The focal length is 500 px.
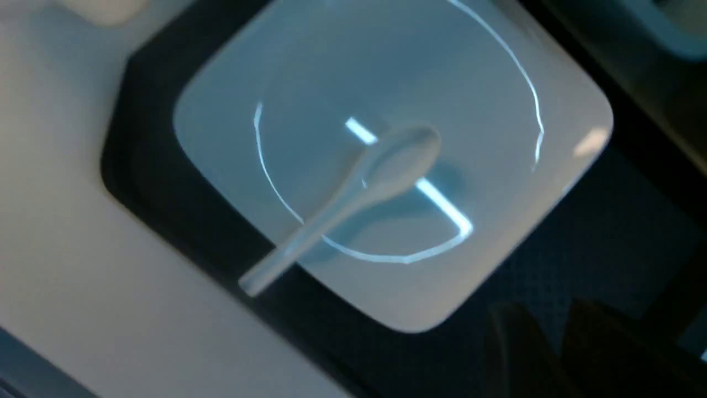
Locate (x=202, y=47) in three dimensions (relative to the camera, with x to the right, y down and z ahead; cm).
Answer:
(-10.6, -10.6, 33.1)

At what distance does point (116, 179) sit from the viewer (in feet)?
1.062

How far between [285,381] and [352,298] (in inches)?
2.87

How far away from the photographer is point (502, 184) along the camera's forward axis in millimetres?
360

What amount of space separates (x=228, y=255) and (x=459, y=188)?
166 millimetres

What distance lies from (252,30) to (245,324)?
19.7 cm

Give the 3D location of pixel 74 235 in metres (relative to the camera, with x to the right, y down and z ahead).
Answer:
(-0.184, 0.018, 0.321)

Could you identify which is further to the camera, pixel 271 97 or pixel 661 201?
pixel 661 201

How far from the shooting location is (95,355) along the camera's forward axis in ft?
1.057

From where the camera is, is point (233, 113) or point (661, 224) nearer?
point (233, 113)

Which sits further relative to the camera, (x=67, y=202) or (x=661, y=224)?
(x=661, y=224)

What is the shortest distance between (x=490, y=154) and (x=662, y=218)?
153 mm

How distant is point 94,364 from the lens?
1.056 feet

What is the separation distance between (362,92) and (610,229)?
216 mm

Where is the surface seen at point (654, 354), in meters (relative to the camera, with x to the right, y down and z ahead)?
(0.053, 0.027, 0.091)

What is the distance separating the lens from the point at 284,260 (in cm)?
33.1

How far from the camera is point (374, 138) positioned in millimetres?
349

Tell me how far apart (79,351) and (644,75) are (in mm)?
449

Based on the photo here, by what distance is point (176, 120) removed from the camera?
32.6cm

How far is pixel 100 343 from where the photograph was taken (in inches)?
12.70

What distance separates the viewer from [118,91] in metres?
0.323
